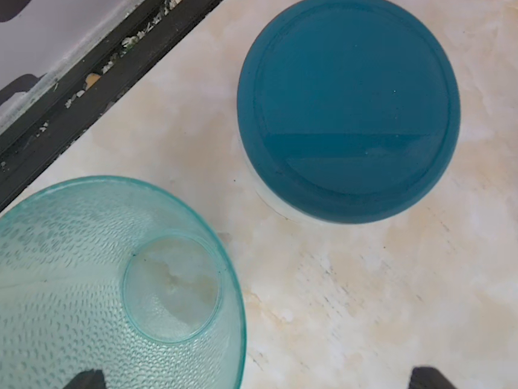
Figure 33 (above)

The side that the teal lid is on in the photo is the right.
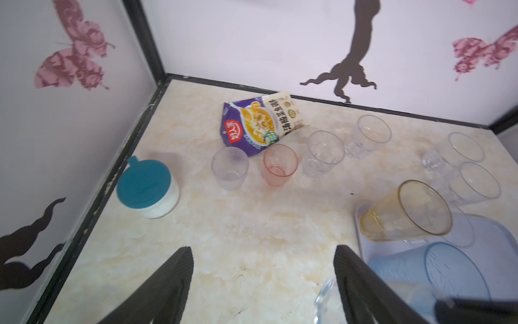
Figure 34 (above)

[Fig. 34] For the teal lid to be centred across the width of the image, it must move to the right.
